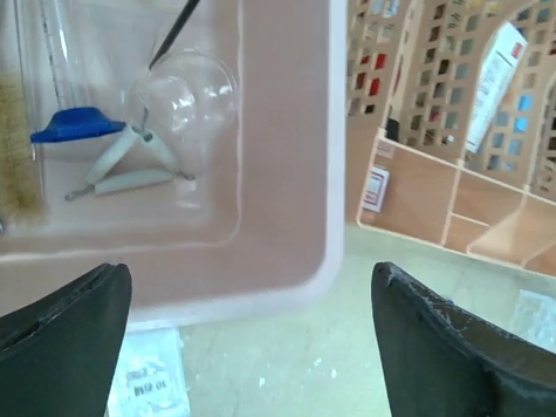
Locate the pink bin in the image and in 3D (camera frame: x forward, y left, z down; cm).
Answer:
(288, 137), at (29.5, -0.6, -4.2)

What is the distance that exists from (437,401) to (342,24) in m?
0.212

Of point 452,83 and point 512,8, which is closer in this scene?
point 512,8

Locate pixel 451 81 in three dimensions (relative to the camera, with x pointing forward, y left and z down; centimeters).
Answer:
(40.9, -14.2, -10.4)

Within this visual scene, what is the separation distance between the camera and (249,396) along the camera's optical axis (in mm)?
419

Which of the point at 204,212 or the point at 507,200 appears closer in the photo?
the point at 204,212

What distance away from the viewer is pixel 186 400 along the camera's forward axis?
0.391 m

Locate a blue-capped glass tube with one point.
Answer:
(59, 56)

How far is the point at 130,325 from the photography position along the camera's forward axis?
224 mm

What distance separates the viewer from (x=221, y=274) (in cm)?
27.9

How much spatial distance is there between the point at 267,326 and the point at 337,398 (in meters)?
0.105

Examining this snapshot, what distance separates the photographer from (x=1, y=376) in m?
0.078

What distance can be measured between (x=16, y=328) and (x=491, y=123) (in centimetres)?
45.8

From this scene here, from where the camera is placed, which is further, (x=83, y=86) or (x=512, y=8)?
(x=512, y=8)

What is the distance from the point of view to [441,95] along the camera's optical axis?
424 mm

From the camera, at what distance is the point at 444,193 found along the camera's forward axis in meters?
0.388

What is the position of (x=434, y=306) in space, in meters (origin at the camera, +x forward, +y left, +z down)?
(0.106, -0.033, 0.020)

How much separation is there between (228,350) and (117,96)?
21.3cm

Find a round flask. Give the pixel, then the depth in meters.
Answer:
[185, 96], 0.367 meters

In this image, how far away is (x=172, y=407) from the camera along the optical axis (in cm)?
38.7

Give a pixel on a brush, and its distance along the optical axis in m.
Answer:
[11, 143], 0.302 m
